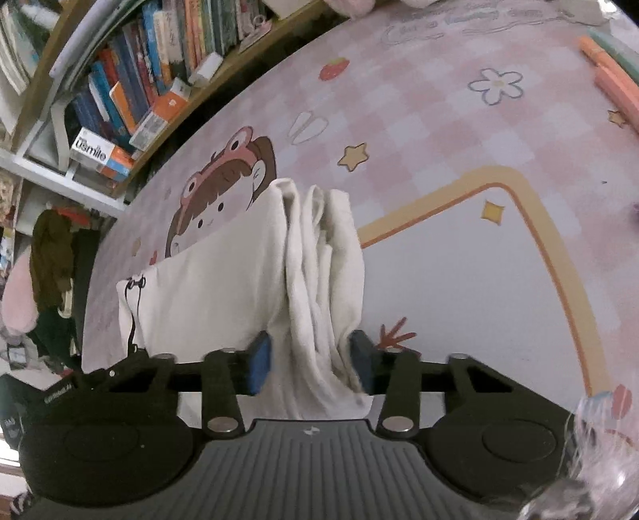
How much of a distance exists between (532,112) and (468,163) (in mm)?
65

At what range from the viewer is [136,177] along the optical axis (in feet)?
1.849

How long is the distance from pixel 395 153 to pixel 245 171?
0.548 feet

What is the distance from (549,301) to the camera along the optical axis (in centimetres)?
10.8

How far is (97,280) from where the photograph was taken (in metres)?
0.583

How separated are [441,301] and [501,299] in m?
0.032

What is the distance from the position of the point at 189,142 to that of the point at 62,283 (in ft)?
1.746

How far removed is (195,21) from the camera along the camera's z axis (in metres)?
0.329

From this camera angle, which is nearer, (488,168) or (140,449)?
(140,449)

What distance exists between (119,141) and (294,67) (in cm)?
42.6

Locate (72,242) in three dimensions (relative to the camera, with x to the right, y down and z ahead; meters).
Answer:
(-0.654, -0.065, 0.630)

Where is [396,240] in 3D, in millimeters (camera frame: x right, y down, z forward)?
(52, -15, 170)

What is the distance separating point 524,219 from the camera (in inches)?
4.95

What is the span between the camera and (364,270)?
0.177 m

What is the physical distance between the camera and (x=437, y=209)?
0.160m

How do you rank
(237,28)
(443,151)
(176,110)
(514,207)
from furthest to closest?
(176,110) → (237,28) → (443,151) → (514,207)

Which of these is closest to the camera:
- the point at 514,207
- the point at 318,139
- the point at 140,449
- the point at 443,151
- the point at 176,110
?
the point at 140,449

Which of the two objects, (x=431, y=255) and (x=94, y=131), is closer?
(x=431, y=255)

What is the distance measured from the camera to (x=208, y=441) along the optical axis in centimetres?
5.1

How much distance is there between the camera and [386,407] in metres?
0.061

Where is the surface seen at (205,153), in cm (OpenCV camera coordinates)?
(-14.5, -15.8, 37.9)

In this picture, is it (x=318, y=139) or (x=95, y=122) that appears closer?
(x=318, y=139)

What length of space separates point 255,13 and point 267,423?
0.512m
